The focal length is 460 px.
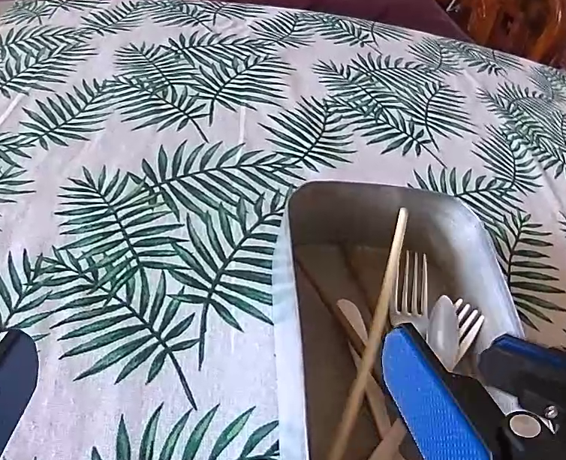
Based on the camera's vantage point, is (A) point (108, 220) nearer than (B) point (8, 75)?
Yes

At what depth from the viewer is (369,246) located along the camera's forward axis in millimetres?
293

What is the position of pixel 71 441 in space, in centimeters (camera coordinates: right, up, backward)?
(-9.5, -10.1, -18.3)

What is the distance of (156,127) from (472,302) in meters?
0.264

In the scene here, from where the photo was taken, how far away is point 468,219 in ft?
0.865

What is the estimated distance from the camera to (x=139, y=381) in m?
0.212

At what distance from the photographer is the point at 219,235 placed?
0.939 ft

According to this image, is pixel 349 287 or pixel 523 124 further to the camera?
pixel 523 124

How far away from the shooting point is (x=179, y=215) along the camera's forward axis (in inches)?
11.36

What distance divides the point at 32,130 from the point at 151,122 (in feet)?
0.321

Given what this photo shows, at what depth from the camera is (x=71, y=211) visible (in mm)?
273

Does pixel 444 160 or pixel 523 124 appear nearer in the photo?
pixel 444 160

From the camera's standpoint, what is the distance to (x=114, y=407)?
0.200 metres

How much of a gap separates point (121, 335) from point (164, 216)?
88 mm

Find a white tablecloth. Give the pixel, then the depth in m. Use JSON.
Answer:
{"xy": [136, 160], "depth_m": 0.319}

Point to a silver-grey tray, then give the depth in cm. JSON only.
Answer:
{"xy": [474, 236], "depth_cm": 26.0}

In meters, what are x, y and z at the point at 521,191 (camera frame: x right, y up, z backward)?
(0.222, 0.032, -0.385)

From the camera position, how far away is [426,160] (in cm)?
38.6

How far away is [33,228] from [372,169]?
0.254 meters
